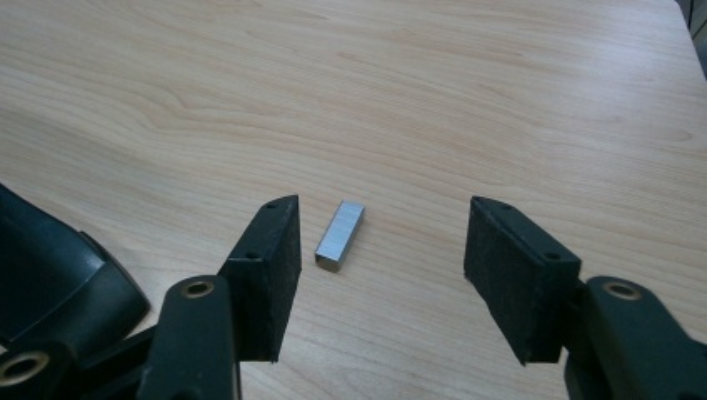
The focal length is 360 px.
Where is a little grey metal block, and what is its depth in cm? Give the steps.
Location: (344, 224)
Opposite edges: (323, 268), (355, 203)
Span in pixels = sqrt((355 - 323)^2 + (268 - 203)^2) = 72 px
True span ≈ 3.7 cm
Distance from the camera = focal length * true span / span in pixels = 360 * 3.7 / 72 = 18.5 cm
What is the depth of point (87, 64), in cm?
29.0
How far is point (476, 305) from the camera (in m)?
0.166
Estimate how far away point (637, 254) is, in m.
0.183
